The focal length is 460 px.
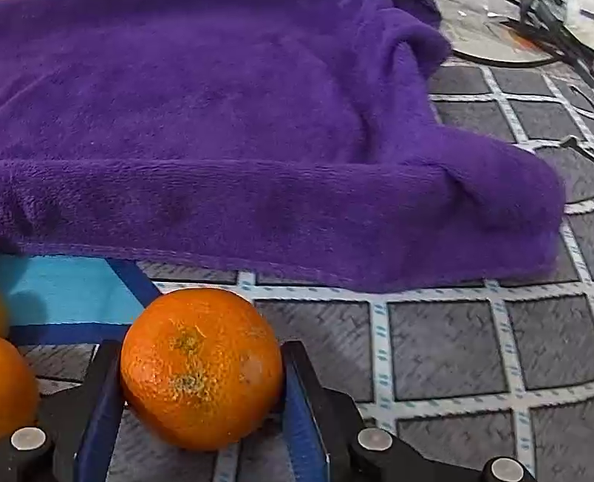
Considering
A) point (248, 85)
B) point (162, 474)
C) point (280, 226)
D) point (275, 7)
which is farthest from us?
point (275, 7)

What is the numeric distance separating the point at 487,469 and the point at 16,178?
15.2 cm

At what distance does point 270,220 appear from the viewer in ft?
0.446

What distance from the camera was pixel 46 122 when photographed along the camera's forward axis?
0.642ft

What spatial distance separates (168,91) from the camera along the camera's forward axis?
21.1 cm

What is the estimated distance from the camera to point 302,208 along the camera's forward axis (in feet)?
0.435

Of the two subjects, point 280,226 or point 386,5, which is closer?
point 280,226

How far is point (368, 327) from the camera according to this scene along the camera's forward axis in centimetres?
13.8

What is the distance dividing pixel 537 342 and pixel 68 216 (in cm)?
16.1

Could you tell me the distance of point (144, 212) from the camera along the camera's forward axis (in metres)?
0.135

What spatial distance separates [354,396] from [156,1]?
268 millimetres

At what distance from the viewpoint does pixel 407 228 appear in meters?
0.136

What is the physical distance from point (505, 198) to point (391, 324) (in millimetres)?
55

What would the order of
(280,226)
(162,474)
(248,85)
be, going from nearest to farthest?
(162,474), (280,226), (248,85)

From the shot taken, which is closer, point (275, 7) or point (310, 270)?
point (310, 270)

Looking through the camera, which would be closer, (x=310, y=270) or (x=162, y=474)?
(x=162, y=474)

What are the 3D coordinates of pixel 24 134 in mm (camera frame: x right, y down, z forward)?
(-131, -53, 189)

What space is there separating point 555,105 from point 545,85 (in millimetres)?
21

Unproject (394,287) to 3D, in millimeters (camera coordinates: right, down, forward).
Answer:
(32, 15, 146)

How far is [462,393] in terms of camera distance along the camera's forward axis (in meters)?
0.124

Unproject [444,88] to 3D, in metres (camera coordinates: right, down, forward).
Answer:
(0.081, -0.079, 0.224)

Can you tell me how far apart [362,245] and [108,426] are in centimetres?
8.9

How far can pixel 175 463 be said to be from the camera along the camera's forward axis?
108 millimetres
